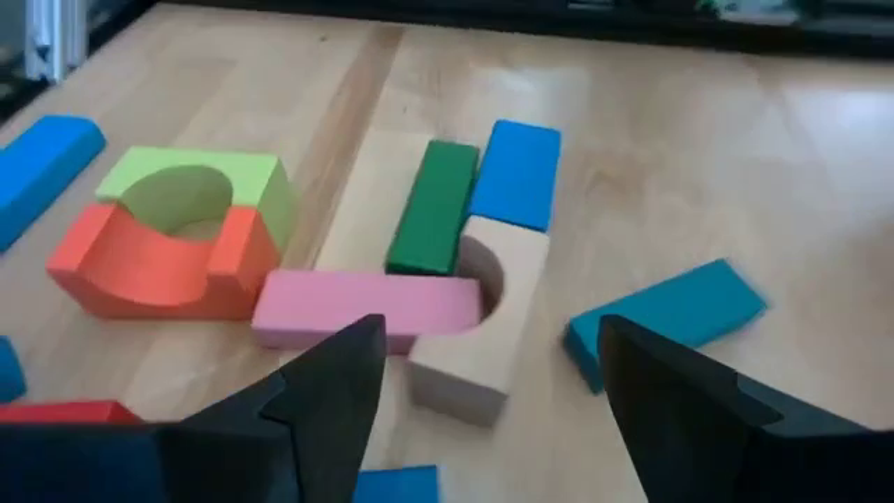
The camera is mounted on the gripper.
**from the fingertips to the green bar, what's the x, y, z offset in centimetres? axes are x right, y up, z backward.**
(-1.7, 3.6, -7.2)

